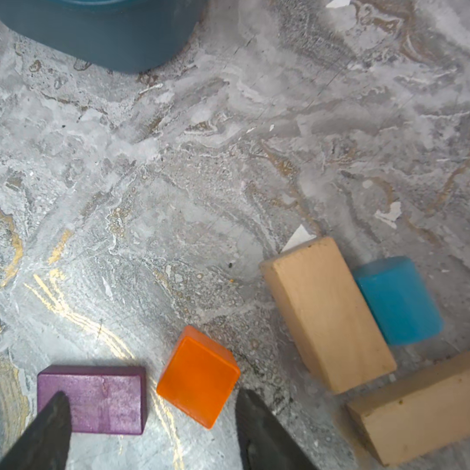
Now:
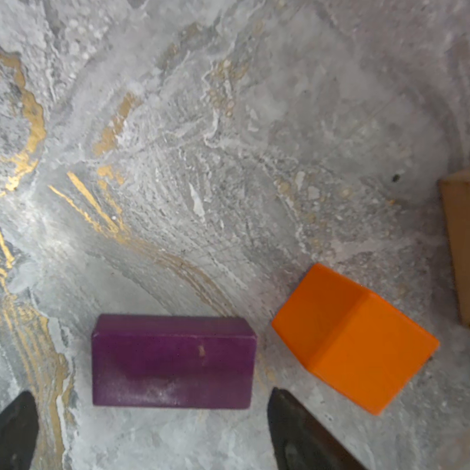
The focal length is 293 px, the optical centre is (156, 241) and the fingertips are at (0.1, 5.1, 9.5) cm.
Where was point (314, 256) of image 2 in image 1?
[186, 320]
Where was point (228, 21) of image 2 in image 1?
[117, 189]
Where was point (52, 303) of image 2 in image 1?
[21, 358]
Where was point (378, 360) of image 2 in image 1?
[201, 386]
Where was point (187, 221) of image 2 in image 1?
[102, 300]
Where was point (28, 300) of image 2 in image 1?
[7, 357]
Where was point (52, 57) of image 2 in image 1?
[28, 214]
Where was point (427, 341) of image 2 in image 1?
[230, 369]
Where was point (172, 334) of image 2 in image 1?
[86, 379]
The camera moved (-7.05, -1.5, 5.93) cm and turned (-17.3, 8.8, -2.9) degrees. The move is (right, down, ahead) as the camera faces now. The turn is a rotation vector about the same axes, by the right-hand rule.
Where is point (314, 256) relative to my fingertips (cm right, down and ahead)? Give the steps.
Same point in image 1: (186, 320)
Lens distortion: small
With the camera's turn undone = (186, 320) rotated by (17.3, -8.8, 2.9) degrees = (139, 230)
Shift in x = 139 − 314 = -175 px
Pixels from centre = 139 − 156 = -17 px
Depth = (focal length × move right − pixels from centre × move ahead) / shift = (293 × (-7.05) − (-17) × 5.93) / (-175) = (-2065.65 − (-100.81)) / (-175) = -1964.84 / (-175) = 11.2 cm
Right of the camera = (x − centre x) × depth / focal length = (314 − 156) × 11.2 / 293 = 6.0 cm
Down from the camera = (y − centre y) × depth / focal length = (256 − 241) × 11.2 / 293 = 0.6 cm
Offset = (right, down, depth) − fingertips = (6.0, 0.6, 11.2) − (0.1, 5.1, 9.5) = (5.9, -4.5, 1.7) cm
Between the fingers? no
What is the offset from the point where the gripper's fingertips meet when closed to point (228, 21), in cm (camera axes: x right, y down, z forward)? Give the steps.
Same point in image 1: (117, 189)
Lens distortion: small
With the camera's turn undone = (117, 189) rotated by (17.3, -8.8, 2.9) degrees = (68, 82)
Shift in x = 68 − 228 = -160 px
Pixels from centre = 68 − 156 = -88 px
Depth = (focal length × move right − pixels from centre × move ahead) / shift = (293 × (-7.05) − (-88) × 5.93) / (-160) = (-2065.65 − (-521.84)) / (-160) = -1543.81 / (-160) = 9.6 cm
Right of the camera ≈ 2.4 cm
Down from the camera ≈ -6.7 cm
Offset = (right, down, depth) − fingertips = (2.4, -6.7, 9.6) − (0.1, 5.1, 9.5) = (2.3, -11.8, 0.1) cm
Between the fingers? no
